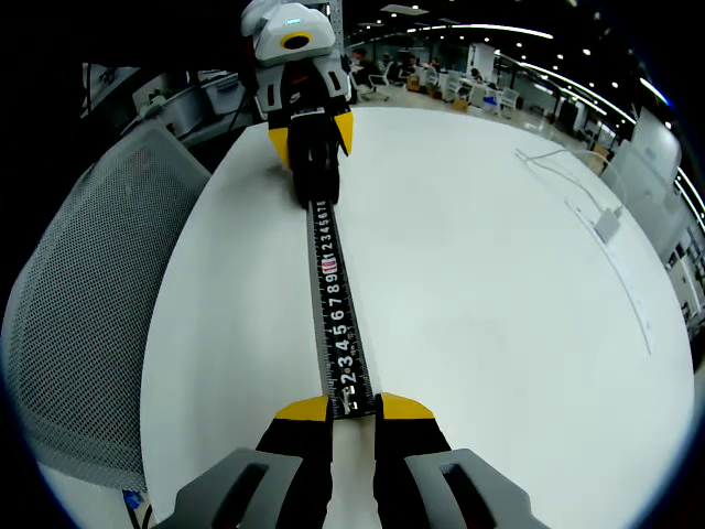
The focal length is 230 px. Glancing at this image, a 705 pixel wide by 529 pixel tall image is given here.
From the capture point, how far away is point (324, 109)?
0.193 m

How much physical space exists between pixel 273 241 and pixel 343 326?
106 millimetres

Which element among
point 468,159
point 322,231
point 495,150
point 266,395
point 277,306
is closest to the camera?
point 266,395

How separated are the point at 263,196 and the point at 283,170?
2.57 inches

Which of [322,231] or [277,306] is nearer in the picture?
[277,306]

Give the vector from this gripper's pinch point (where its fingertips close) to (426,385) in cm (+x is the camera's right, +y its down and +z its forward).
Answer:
(4.0, 0.2, 0.2)

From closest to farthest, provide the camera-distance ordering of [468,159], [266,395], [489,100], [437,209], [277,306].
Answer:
[266,395], [277,306], [437,209], [468,159], [489,100]

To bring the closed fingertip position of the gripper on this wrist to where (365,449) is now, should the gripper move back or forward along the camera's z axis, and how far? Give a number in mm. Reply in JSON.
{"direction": "back", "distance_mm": 19}

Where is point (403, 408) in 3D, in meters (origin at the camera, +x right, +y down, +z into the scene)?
(0.021, 0.055, 0.089)

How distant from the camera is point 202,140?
2.475 ft

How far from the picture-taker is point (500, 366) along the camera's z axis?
0.430ft

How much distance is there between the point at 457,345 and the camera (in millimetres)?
142

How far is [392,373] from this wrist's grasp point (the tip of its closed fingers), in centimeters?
2.1

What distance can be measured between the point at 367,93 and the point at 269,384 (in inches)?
153.80

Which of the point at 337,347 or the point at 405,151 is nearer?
the point at 337,347

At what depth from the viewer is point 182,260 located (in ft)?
0.617

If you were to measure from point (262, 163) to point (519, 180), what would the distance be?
0.402 meters

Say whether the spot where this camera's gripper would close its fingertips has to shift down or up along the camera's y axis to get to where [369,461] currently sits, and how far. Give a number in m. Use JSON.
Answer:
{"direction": "down", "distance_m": 0.039}

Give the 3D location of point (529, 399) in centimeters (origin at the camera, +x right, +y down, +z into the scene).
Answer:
(12.2, 8.4, 11.4)

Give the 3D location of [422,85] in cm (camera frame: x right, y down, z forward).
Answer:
(119.7, -349.0, 296.3)

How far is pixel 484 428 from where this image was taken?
108 millimetres

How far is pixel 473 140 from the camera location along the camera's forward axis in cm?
36.2

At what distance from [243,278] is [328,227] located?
0.083 meters

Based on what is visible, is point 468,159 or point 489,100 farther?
point 489,100

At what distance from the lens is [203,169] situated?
1.001 ft

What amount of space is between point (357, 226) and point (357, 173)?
0.314ft

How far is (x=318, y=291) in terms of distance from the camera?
159mm
